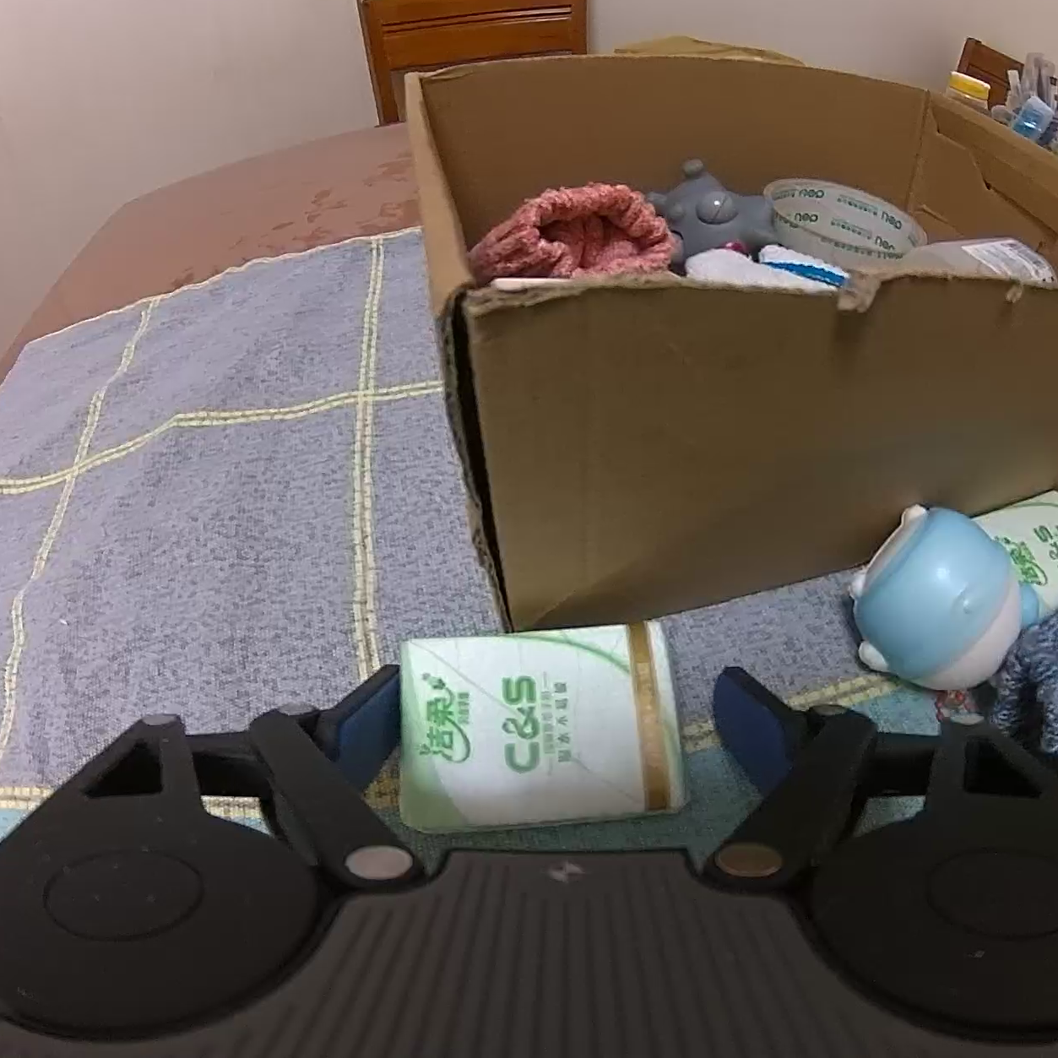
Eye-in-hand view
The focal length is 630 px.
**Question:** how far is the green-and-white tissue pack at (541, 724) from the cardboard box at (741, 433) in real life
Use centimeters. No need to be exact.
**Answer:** 7 cm

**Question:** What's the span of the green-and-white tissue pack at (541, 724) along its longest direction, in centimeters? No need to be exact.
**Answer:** 6 cm

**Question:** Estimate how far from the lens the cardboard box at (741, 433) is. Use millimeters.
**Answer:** 114 mm

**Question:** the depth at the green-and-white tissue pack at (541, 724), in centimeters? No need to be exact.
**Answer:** 13 cm

